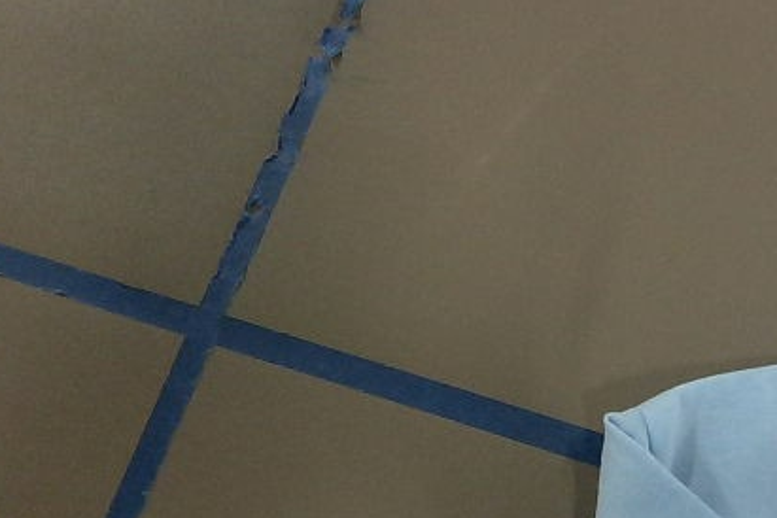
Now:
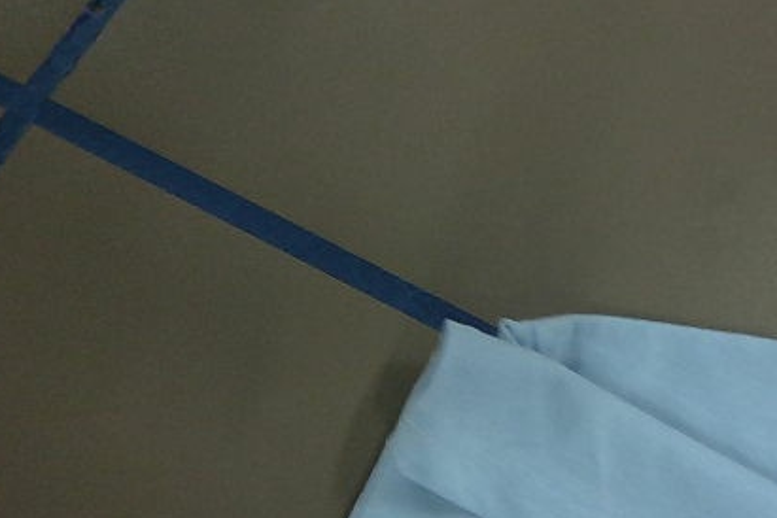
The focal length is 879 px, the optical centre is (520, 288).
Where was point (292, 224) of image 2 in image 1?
[500, 402]
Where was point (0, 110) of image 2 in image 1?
[180, 337]
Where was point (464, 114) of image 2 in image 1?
[654, 245]
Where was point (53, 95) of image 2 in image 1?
[230, 310]
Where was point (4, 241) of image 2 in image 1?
[211, 477]
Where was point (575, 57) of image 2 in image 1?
[758, 158]
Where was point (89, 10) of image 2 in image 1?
[248, 213]
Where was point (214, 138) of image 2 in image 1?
[401, 324]
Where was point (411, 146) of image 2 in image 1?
[606, 292]
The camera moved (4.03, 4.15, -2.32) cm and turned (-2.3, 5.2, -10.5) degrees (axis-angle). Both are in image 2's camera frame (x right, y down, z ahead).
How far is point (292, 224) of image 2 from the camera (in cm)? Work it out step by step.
Match in image 1: (500, 402)
Lens distortion: small
Corrected for the turn = (500, 402) rotated by (2.3, -5.2, 10.5) degrees = (403, 354)
Parallax in y = 354 - 224 = 130 px
Pixels from centre = 354 - 288 = 66 px
Depth = (focal length * move down - pixels from centre * move ahead) / parallax = (879 * 4.15 - 66 * (-2.32)) / 130 = (3647.85 - (-153.12)) / 130 = 3800.97 / 130 = 29.2 cm
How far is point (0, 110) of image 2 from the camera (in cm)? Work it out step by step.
Match in image 1: (180, 337)
Lens distortion: small
Corrected for the turn = (180, 337) rotated by (2.3, -5.2, 10.5) degrees = (85, 230)
Parallax in y = 230 - 110 = 120 px
Pixels from centre = 230 - 288 = -58 px
Depth = (focal length * move down - pixels from centre * move ahead) / parallax = (879 * 4.15 - (-58) * (-2.32)) / 120 = (3647.85 - 134.56) / 120 = 3513.29 / 120 = 29.3 cm
